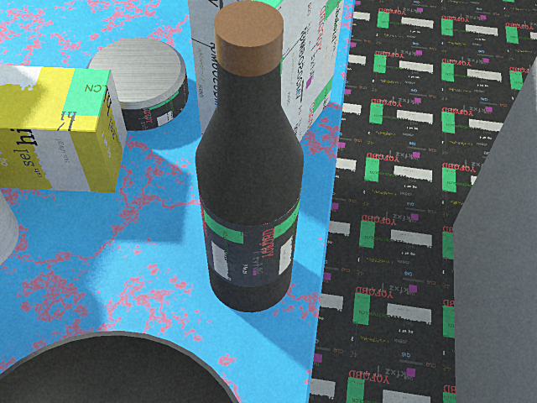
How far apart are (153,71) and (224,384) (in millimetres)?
276

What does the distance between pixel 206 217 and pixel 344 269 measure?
1173 mm

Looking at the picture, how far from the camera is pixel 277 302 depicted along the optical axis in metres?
0.446

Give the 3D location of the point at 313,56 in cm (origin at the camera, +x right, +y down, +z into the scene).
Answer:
(3.3, -10.7, 46.2)

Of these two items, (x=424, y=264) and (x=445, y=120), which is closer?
(x=424, y=264)

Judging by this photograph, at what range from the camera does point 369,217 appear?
159.0 cm

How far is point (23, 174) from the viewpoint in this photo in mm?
481

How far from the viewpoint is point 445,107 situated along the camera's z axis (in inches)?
71.21

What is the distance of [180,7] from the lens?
2.054ft

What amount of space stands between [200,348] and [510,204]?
87.7 cm

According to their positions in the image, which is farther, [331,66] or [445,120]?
[445,120]

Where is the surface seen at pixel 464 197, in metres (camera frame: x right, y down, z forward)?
(0.509, -0.010, 1.632)

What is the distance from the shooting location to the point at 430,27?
2.004m

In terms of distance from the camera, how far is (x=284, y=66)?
1.367 feet

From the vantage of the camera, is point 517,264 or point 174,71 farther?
point 517,264

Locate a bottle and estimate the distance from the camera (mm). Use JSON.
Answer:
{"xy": [249, 164], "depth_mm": 314}

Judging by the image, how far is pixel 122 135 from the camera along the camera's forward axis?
0.513 metres

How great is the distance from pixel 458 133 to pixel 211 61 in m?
1.451
